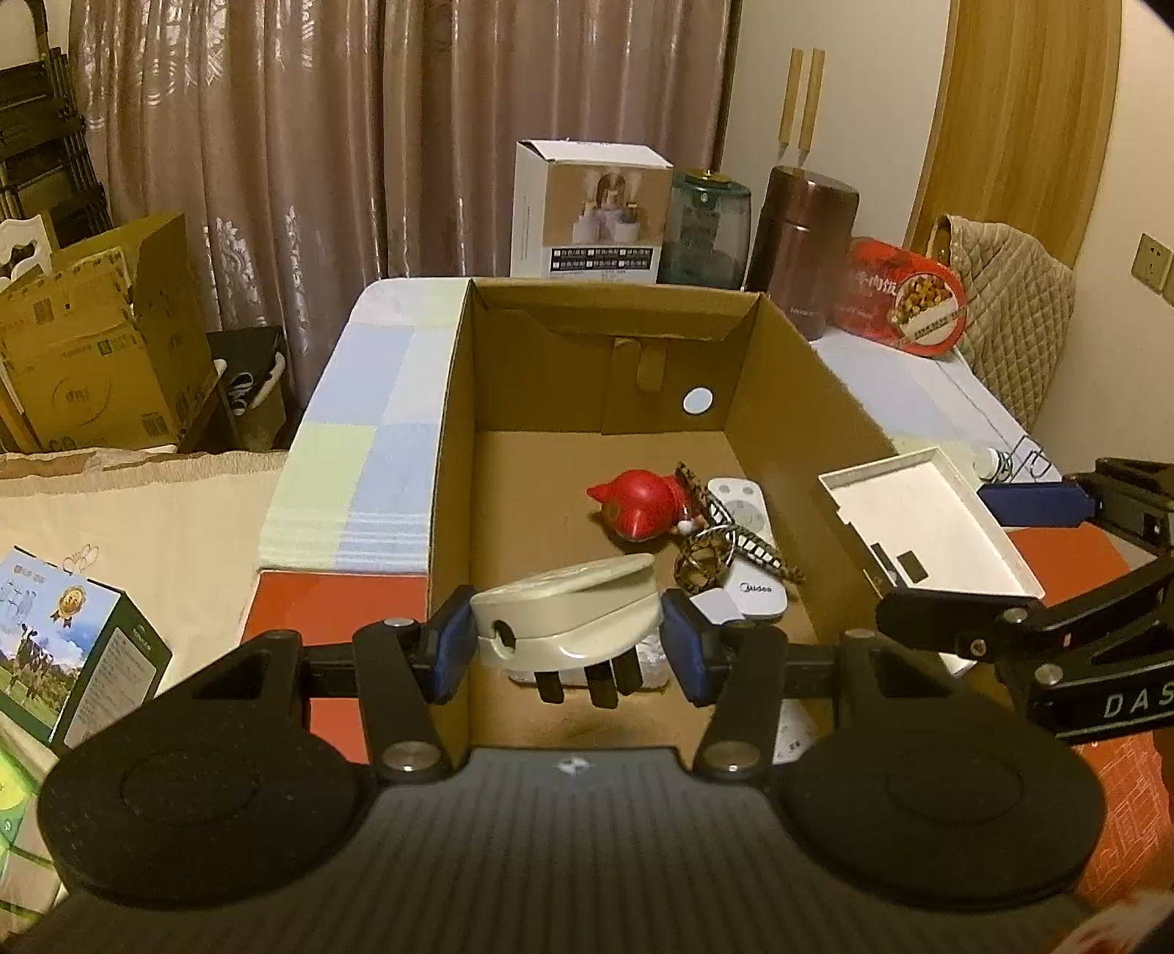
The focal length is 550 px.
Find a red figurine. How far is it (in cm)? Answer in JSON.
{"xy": [641, 503], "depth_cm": 32.9}
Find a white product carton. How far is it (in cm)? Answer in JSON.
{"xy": [588, 212], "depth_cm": 49.0}
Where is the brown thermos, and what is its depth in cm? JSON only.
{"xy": [803, 250], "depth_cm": 54.5}
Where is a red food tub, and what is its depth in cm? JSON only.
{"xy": [907, 293], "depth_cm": 59.2}
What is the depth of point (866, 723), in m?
0.060
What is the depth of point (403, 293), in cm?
61.3
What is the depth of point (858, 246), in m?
0.594
